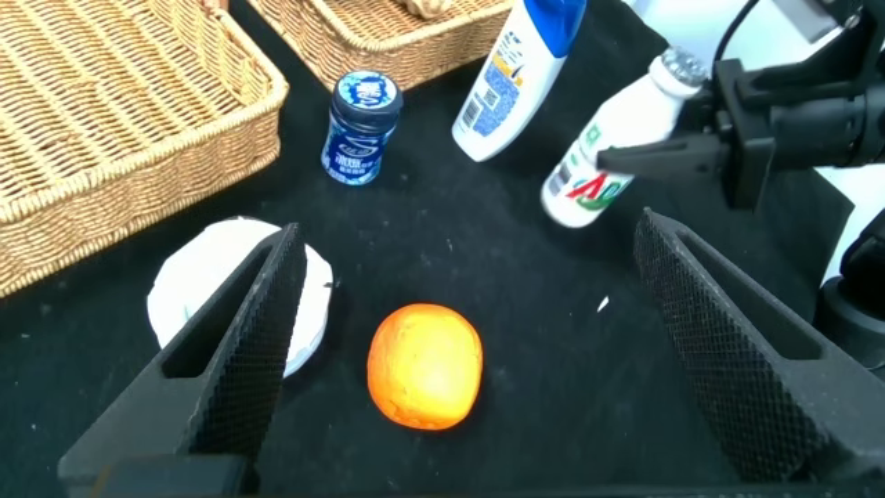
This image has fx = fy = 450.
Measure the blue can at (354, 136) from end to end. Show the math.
Actual size: about 8.9 cm
Edges: (340, 180), (376, 72)
Size in the image = sqrt((376 - 340)^2 + (180 - 72)^2) = 114 px
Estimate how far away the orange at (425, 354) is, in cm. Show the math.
Actual size: about 7.2 cm
Edges: (425, 305), (425, 429)
Size in the image = 429 - 305 = 124 px
Depth = focal length * actual size / size in the image = 450 * 7.2 / 124 = 26.1 cm
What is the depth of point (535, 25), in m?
0.32
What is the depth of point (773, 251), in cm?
52.0
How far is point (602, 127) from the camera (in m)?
0.31
